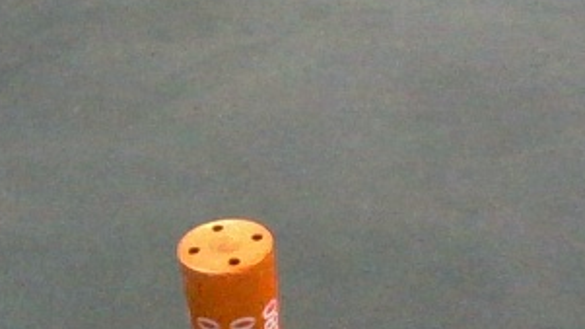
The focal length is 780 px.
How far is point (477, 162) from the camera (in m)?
0.631
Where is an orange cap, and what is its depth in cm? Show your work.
Position in the image: (230, 304)
Edge pixels: (188, 314), (278, 299)
Size in the image = √((278 − 188)² + (314 − 299)²) = 91 px
Actual size ≈ 4.3 cm
Distance = focal length × actual size ÷ size in the image = 780 × 4.3 ÷ 91 = 36.9 cm
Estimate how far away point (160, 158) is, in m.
0.625
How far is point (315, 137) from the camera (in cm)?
66.4
